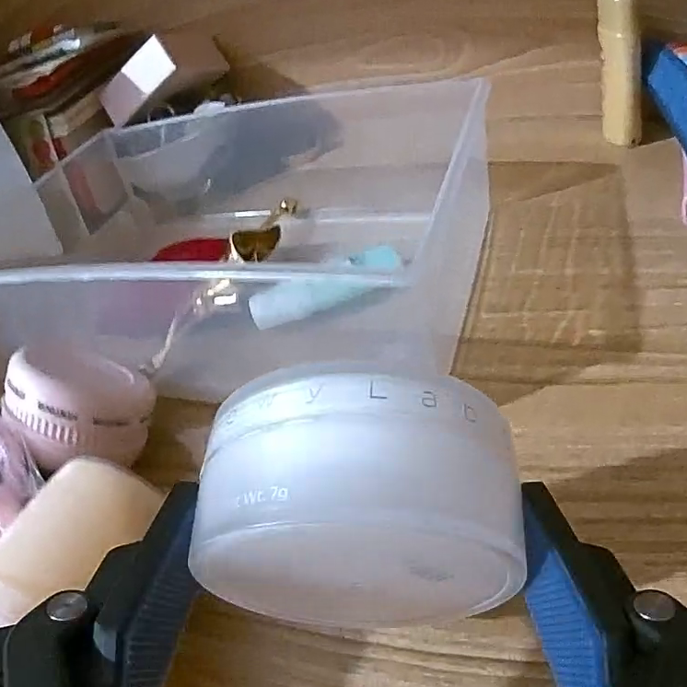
[INFO] width across the frosted round jar: 5.9 centimetres
[INFO] sensor-to-frosted round jar distance: 8.7 centimetres
